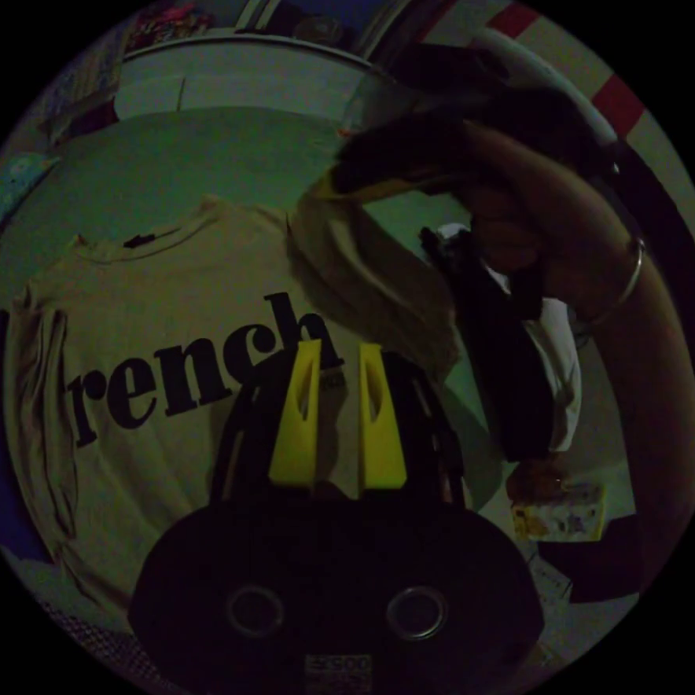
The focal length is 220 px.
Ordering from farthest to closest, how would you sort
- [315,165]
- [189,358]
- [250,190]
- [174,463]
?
[315,165] → [250,190] → [189,358] → [174,463]

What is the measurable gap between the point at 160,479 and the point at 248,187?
33.5 centimetres

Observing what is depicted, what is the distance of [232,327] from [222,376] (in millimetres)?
39

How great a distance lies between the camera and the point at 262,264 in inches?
7.46

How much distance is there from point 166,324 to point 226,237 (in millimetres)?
109

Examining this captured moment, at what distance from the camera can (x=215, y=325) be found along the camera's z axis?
0.150 m

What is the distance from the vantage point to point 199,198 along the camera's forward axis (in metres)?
0.201

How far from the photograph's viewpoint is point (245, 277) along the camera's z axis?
0.579ft

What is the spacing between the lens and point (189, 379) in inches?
4.99

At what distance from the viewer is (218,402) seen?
129mm

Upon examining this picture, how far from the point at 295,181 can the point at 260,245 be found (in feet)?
0.569

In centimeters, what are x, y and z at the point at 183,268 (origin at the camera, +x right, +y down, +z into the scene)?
(-14.3, -7.2, 15.6)

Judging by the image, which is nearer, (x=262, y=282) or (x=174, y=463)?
(x=174, y=463)

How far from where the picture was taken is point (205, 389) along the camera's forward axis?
0.424ft

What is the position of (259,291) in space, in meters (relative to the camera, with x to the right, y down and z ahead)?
(-0.075, -0.048, 0.176)

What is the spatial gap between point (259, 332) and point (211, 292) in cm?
5.4

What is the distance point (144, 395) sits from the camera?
107 millimetres

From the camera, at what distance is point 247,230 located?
201 millimetres

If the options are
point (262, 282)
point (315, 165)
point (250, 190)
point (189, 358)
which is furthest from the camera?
point (315, 165)

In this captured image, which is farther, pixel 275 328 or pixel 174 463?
pixel 275 328

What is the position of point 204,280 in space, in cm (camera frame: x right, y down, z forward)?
(-12.0, -5.8, 15.9)

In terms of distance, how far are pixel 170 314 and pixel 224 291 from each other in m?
0.048
